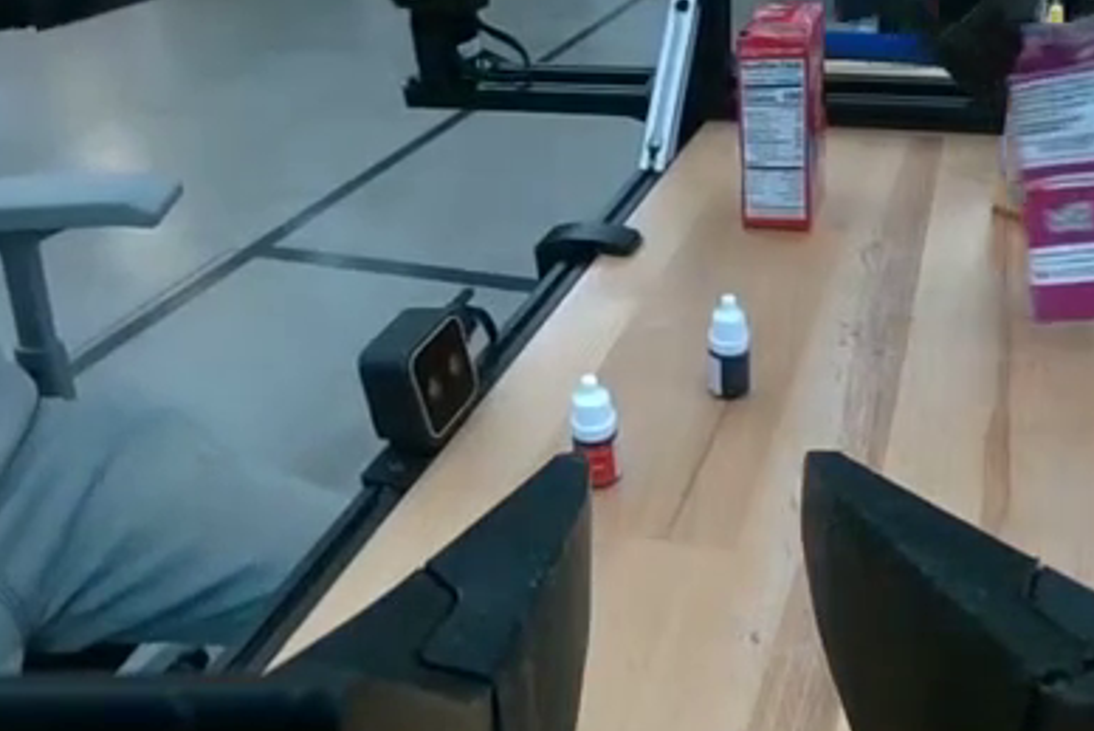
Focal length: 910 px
[INFO] the red carton at x=773, y=111 real-world length (m): 0.13
[INFO] the red carton at x=773, y=111 width, estimated (m): 0.05
